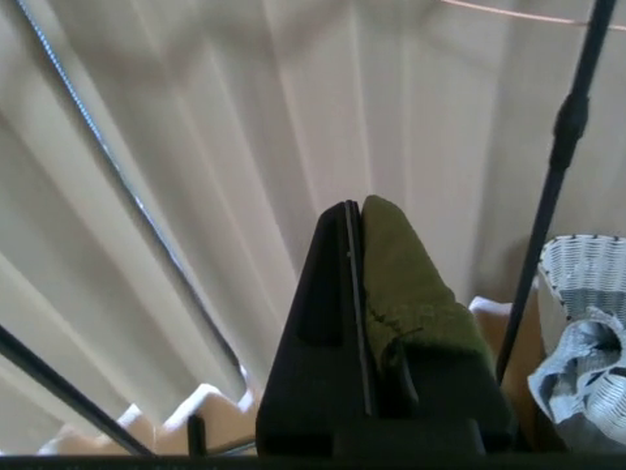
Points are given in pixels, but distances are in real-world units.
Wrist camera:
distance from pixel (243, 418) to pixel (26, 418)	0.53 metres
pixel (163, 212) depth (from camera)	0.68 metres
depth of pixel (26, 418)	1.08 metres
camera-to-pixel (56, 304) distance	0.76 metres
